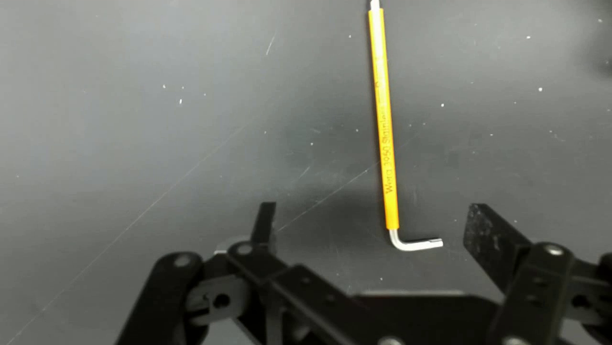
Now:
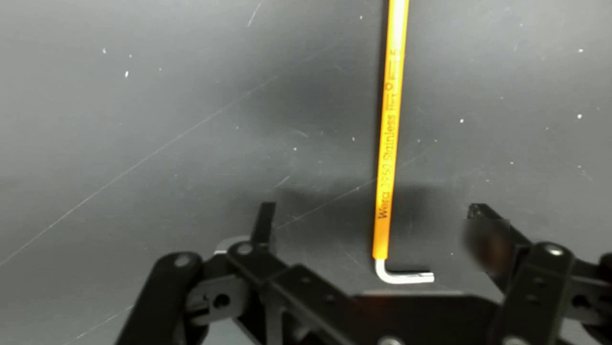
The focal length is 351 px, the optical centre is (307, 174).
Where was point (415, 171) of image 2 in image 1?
[411, 150]
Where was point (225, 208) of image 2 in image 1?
[261, 199]
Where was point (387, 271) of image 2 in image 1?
[401, 240]
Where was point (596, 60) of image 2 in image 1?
[544, 42]
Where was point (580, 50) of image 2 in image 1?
[528, 37]
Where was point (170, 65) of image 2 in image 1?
[211, 91]
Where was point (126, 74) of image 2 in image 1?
[180, 101]
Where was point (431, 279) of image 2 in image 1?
[440, 243]
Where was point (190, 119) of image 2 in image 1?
[228, 130]
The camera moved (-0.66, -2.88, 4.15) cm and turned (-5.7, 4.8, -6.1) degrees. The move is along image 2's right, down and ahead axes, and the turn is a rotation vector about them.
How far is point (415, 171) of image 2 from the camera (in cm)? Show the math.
Match in image 1: (411, 150)
Lens distortion: small
Corrected for the turn = (411, 150) rotated by (5.7, -4.8, 6.1) degrees = (384, 125)
Shift in y = 125 - 171 = -46 px
Pixels from centre = 125 - 174 = -49 px
Depth = (focal length * move down - pixels from centre * move ahead) / shift = (351 * (-2.88) - (-49) * 4.15) / (-46) = (-1010.88 - (-203.35)) / (-46) = -807.53 / (-46) = 17.6 cm
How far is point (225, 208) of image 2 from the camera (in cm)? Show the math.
Match in image 1: (261, 199)
Lens distortion: small
Corrected for the turn = (261, 199) rotated by (5.7, -4.8, 6.1) degrees = (230, 158)
Shift in y = 158 - 208 = -50 px
Pixels from centre = 158 - 174 = -16 px
Depth = (focal length * move down - pixels from centre * move ahead) / shift = (351 * (-2.88) - (-16) * 4.15) / (-50) = (-1010.88 - (-66.4)) / (-50) = -944.48 / (-50) = 18.9 cm
